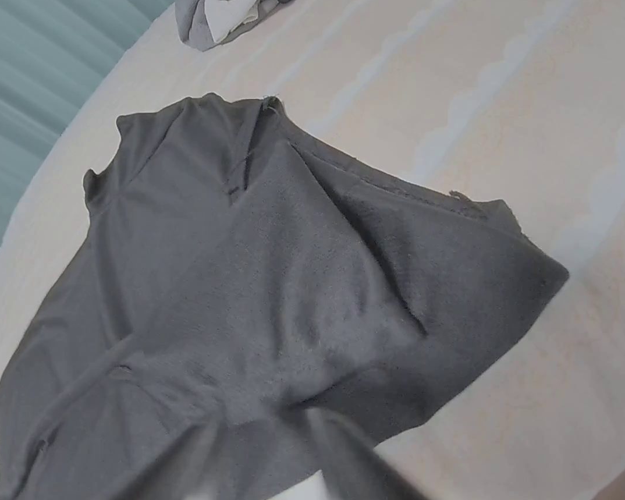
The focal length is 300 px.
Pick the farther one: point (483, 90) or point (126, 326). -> point (126, 326)
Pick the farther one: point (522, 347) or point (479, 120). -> point (479, 120)
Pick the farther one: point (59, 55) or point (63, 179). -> point (59, 55)
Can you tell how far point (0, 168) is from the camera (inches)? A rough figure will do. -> 41
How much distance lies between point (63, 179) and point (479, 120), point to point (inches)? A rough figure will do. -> 31
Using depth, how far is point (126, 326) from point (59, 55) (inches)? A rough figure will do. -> 60
